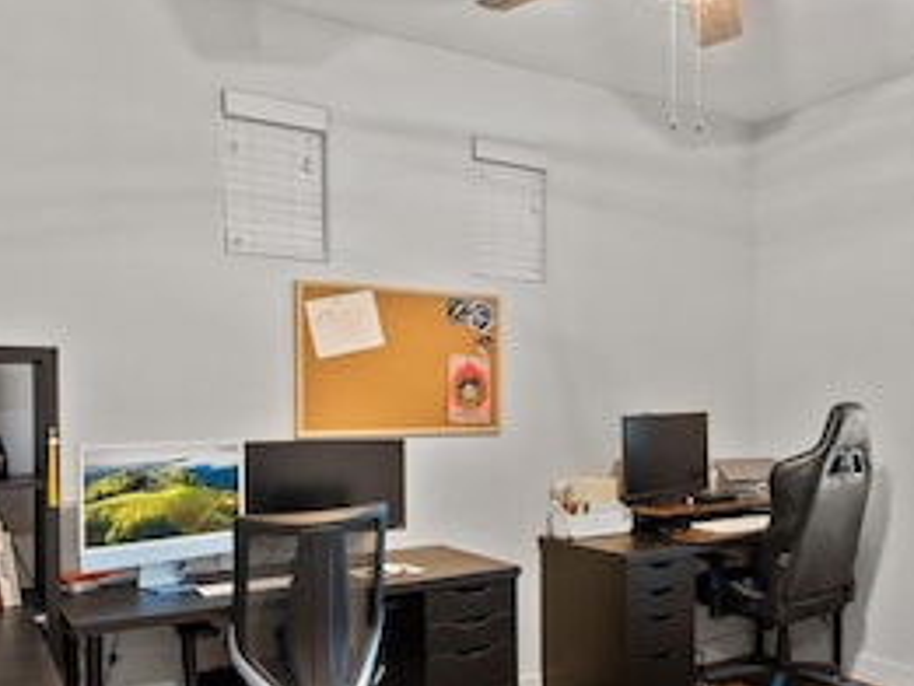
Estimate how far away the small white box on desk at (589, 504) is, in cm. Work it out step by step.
Edges: (547, 514), (631, 514)
Physical size ~ 34.9 cm
Size in pixels = 631 - 547 = 84 px
Focal length ~ 970 px
Depth = focal length * physical size / size in pixels = 970 * 34.9 / 84 = 403.0 cm
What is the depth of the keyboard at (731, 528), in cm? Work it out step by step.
Edges: (683, 533), (769, 521)
Physical size ~ 36.4 cm
Size in pixels = sqrt((769 - 683)**2 + (533 - 521)**2) = 87 px
Depth = focal length * physical size / size in pixels = 970 * 36.4 / 87 = 405.8 cm
